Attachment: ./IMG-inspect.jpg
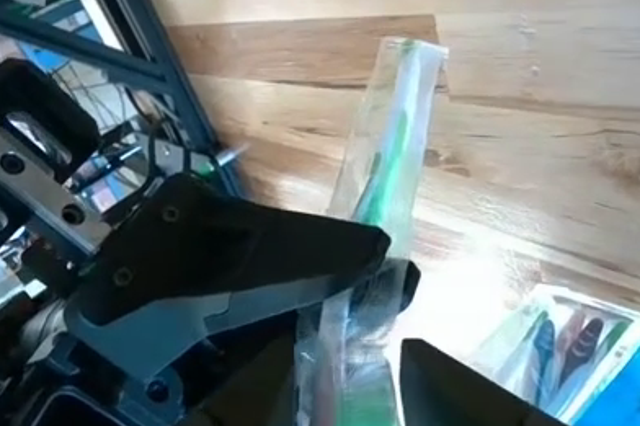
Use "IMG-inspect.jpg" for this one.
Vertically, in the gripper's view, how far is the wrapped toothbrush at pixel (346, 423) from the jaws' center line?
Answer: Down 1.0 centimetres
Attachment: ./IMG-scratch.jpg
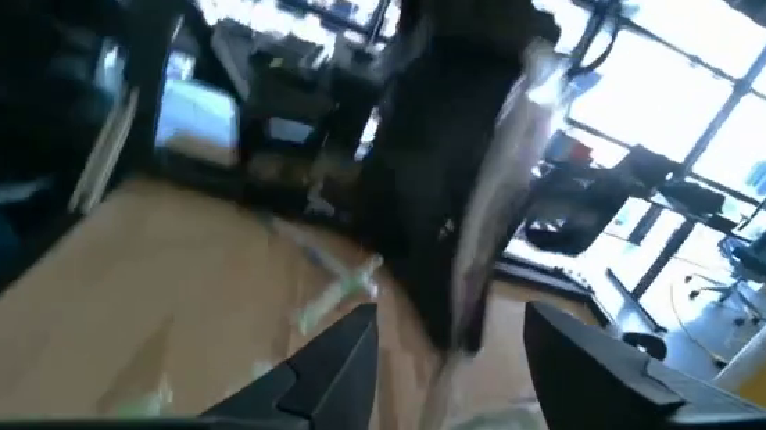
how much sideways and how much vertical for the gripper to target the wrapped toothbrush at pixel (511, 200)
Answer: Right 2.8 centimetres, up 0.7 centimetres
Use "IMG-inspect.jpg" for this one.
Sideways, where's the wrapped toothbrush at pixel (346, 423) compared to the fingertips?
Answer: Left 0.3 centimetres
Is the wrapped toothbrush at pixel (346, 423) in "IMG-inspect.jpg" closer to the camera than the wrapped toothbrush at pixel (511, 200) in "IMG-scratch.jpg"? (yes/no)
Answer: Yes
